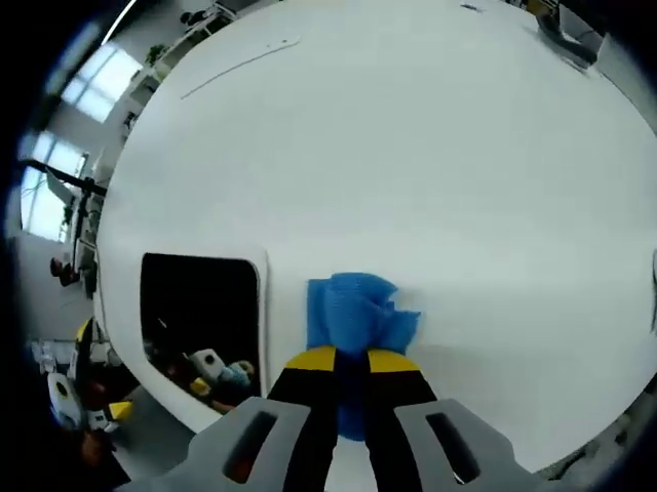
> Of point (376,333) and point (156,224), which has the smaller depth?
Going with point (376,333).
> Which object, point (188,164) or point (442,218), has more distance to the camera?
Point (188,164), by depth.
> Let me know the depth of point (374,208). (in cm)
Roughly 14.9 cm from the viewpoint.
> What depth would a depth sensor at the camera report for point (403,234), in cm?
That's 14.1 cm.
